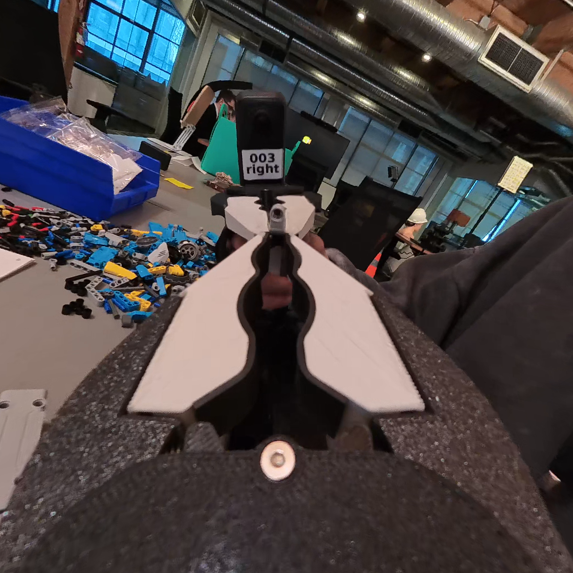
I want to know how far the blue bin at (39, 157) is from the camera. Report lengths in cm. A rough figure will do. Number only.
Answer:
44
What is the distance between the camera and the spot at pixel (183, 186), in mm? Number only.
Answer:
968
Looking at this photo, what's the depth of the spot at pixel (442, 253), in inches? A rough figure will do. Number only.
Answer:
18
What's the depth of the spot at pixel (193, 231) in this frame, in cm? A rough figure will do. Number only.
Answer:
66
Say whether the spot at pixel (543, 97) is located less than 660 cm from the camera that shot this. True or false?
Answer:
True
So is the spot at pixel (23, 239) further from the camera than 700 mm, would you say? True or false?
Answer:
False
